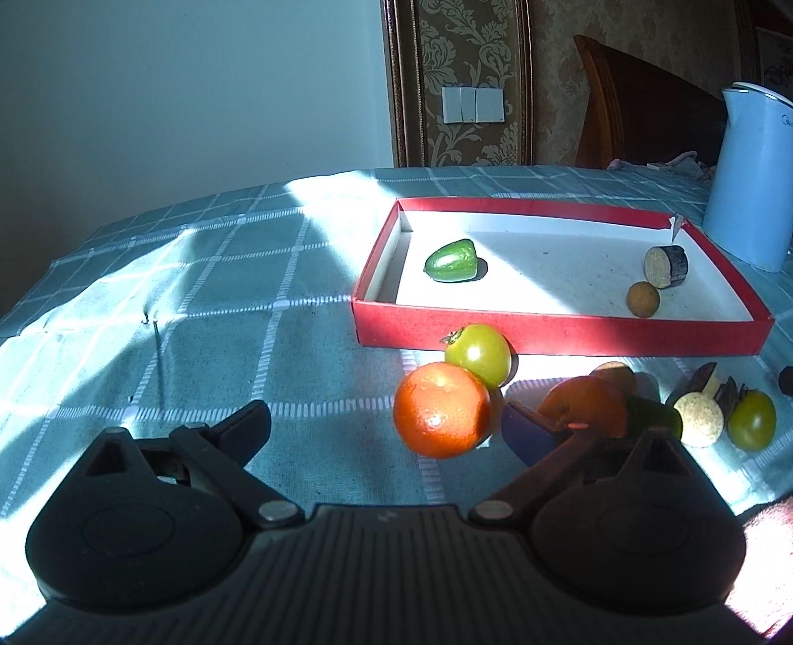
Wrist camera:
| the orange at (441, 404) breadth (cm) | 4 |
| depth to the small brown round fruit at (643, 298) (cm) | 22 |
